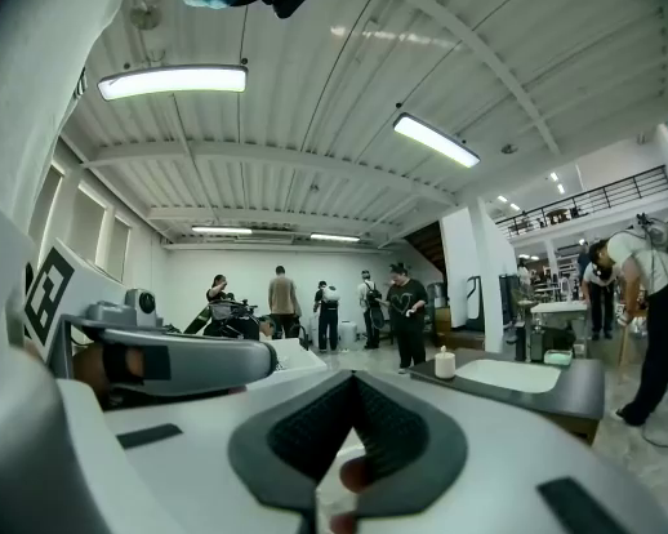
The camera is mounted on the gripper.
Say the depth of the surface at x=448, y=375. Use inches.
about 24.6in
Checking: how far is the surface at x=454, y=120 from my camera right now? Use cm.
about 151.3cm
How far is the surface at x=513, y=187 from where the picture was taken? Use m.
about 2.003m
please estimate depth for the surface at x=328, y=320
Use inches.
about 152.7in
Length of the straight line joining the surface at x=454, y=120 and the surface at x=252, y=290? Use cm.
about 451.9cm
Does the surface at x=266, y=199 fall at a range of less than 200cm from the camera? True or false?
false
